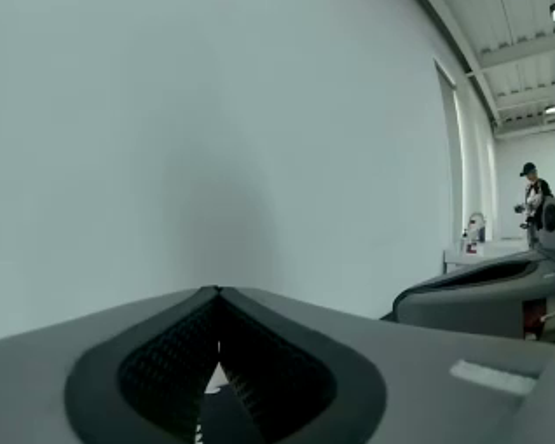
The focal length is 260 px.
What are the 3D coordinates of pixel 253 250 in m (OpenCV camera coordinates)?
(-0.050, 0.063, 0.577)

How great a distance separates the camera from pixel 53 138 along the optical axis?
29.2 cm

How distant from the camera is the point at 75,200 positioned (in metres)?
0.33

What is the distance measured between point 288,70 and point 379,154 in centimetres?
48.7

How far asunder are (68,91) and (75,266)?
0.931ft

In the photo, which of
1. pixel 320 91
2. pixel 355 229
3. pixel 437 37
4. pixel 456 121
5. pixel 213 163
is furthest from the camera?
pixel 456 121

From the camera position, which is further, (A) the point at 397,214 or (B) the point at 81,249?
(A) the point at 397,214

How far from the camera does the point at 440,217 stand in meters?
1.47

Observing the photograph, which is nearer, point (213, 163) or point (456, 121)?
point (213, 163)

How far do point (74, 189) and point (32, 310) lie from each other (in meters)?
0.20

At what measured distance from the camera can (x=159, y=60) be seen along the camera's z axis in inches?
15.56

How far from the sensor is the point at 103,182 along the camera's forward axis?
0.36 metres

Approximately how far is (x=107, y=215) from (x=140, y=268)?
0.350 ft

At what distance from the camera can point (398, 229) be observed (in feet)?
3.46

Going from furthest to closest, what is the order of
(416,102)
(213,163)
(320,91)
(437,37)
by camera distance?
(437,37)
(416,102)
(320,91)
(213,163)

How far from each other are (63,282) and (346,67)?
0.97 meters

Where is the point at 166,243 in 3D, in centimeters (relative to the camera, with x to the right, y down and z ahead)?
(-19.2, 4.4, 44.1)

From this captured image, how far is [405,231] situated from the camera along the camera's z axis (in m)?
1.10

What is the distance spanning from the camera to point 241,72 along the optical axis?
525 mm

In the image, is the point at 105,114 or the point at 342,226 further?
the point at 342,226

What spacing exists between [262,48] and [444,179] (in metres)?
1.43

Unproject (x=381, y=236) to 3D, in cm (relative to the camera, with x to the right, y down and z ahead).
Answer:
(36.8, 5.9, 95.5)

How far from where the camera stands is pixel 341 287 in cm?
80.0
